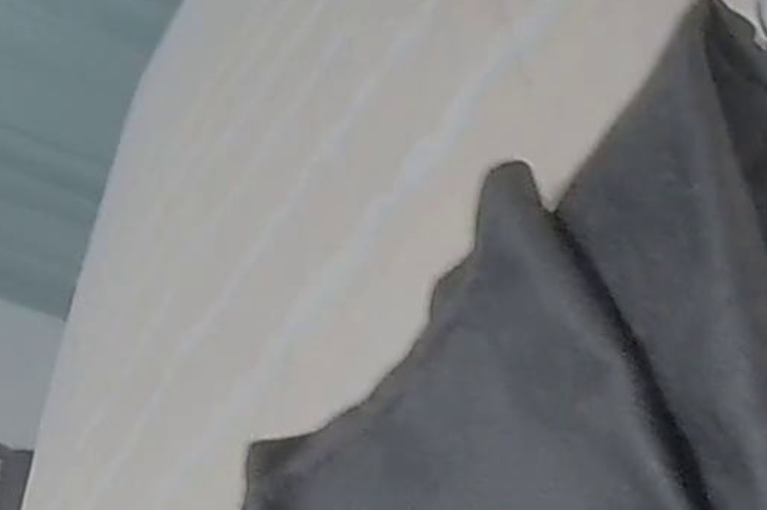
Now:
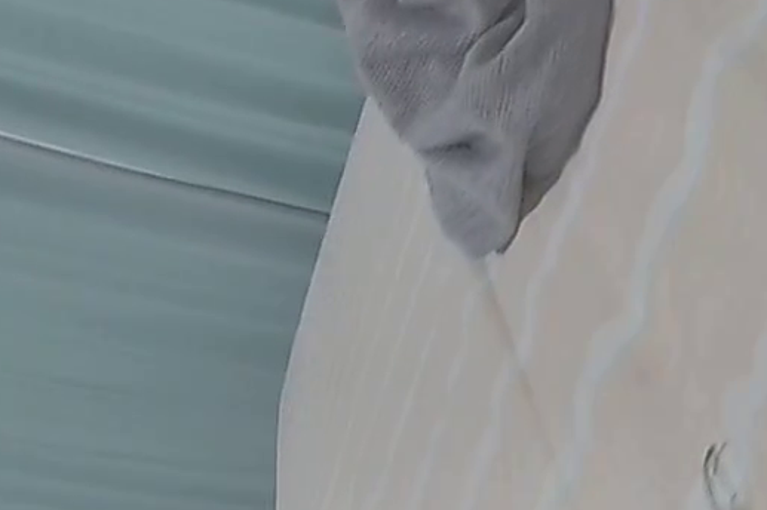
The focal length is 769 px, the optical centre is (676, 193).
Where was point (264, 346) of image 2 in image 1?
[143, 25]
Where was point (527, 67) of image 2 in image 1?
out of view
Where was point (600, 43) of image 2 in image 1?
out of view
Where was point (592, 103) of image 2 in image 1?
out of view
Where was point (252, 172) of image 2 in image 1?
out of view
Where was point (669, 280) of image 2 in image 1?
out of view
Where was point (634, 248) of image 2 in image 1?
out of view
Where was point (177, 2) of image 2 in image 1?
out of view
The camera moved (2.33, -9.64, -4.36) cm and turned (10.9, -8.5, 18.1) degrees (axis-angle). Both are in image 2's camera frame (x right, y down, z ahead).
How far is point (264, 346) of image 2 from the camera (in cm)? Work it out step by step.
In image 1: (143, 25)
Lens distortion: too large to triangulate
Depth: about 177.0 cm
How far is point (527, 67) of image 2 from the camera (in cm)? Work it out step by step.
In image 1: out of view, so can't triangulate
Depth: about 32.0 cm
